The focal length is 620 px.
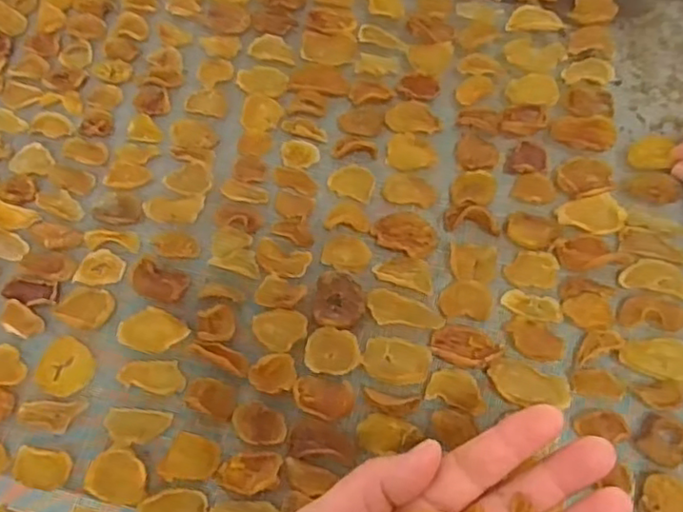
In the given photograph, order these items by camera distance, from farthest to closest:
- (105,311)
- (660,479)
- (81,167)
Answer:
1. (81,167)
2. (105,311)
3. (660,479)

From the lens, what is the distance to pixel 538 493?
0.778ft

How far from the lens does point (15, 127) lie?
0.423 m

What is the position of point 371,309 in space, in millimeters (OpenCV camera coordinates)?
(17, 30, 345)

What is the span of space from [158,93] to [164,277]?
0.469 ft

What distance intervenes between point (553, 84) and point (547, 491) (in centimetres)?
26.5

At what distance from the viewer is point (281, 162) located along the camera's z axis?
398 mm

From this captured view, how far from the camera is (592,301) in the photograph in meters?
0.338

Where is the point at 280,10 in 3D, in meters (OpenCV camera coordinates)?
(-0.043, -0.174, 0.442)

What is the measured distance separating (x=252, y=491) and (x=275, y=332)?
0.268 feet

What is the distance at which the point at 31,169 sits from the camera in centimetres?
40.3

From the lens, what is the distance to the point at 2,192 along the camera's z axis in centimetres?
39.7

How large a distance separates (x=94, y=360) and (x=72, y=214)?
10.0 cm

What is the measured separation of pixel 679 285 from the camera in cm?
34.1

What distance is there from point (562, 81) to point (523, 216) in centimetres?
10.3

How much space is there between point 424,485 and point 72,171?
0.298m

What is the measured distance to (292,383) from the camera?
0.327 metres

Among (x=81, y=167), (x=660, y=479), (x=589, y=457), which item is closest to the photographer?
(x=589, y=457)

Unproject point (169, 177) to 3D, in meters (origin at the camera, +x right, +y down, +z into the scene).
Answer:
(-0.109, -0.050, 0.396)

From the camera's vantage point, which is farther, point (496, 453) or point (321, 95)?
point (321, 95)

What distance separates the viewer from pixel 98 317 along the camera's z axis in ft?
1.140

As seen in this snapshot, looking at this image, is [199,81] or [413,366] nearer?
[413,366]
